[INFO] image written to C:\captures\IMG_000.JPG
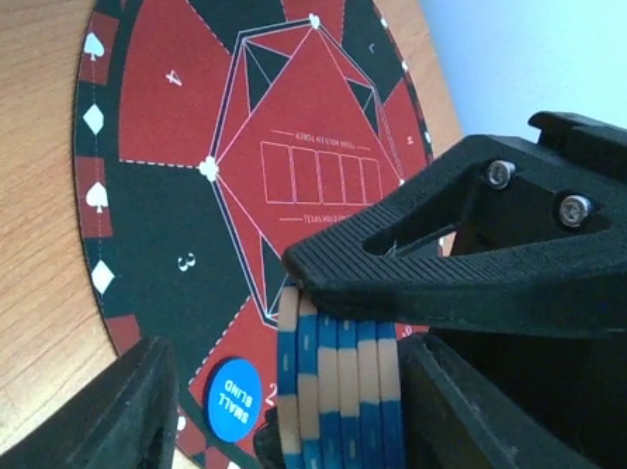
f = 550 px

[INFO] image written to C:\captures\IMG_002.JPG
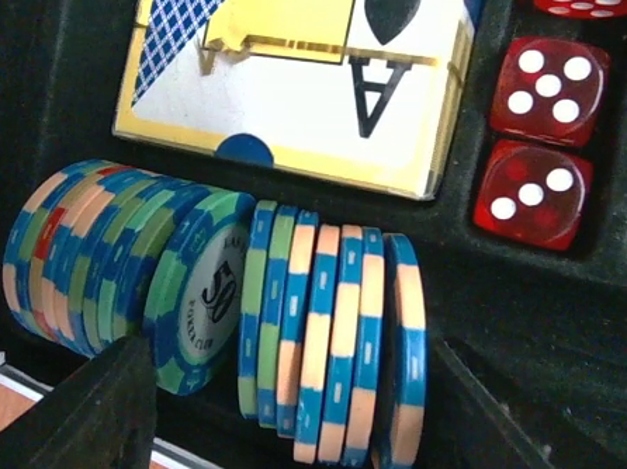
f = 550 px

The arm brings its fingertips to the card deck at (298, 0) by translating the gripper 2 millimeters to the right, 58 millimeters up and 29 millimeters forward.
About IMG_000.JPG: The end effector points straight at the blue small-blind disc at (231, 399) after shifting 33 millimeters to the left and 197 millimeters down.
